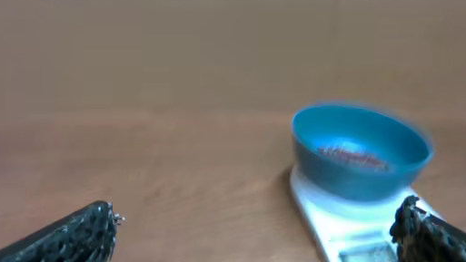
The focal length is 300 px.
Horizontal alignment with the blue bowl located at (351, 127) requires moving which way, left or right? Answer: right
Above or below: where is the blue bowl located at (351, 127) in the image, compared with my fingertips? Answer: above
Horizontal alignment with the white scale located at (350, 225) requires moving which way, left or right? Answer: right
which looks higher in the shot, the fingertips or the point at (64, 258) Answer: the fingertips
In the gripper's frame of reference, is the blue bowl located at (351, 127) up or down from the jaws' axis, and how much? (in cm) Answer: down by 14.1
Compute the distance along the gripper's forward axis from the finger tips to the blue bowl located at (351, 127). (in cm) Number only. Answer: 32.1
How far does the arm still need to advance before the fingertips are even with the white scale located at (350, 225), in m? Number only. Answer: 0.172
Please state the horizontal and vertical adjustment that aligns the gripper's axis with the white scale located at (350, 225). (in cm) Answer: right by 10.3, down by 18.6
